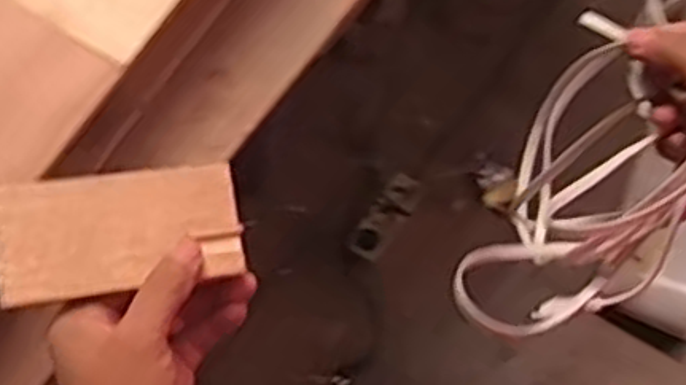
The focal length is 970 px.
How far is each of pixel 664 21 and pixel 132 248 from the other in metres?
0.348

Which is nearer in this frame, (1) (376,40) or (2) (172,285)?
(2) (172,285)

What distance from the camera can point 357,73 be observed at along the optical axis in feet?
5.198

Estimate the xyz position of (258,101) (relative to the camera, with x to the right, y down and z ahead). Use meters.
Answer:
(-0.068, -0.074, 0.779)

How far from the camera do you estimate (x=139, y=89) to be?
75.4cm

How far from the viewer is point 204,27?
2.562 feet

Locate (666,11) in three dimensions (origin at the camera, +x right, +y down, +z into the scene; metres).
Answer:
(0.198, -0.111, 0.594)

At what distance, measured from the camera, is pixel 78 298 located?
50.5cm

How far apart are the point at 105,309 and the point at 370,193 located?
3.574 ft

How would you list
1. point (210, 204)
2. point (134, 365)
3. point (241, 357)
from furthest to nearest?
point (241, 357) → point (210, 204) → point (134, 365)

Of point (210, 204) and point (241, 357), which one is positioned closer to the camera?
point (210, 204)

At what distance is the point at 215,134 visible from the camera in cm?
76.5

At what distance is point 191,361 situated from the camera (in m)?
0.548

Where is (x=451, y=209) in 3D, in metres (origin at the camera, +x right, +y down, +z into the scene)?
(0.181, 0.028, 1.618)

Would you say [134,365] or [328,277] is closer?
[134,365]

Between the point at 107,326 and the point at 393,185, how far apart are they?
43.66 inches

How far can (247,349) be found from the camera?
4.991 ft

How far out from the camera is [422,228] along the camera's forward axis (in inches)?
61.01

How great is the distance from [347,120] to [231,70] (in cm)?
80.3

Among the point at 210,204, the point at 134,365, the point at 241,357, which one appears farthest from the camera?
the point at 241,357

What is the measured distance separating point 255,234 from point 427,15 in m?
0.464

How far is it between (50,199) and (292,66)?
1.062 ft

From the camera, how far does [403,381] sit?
5.118 feet
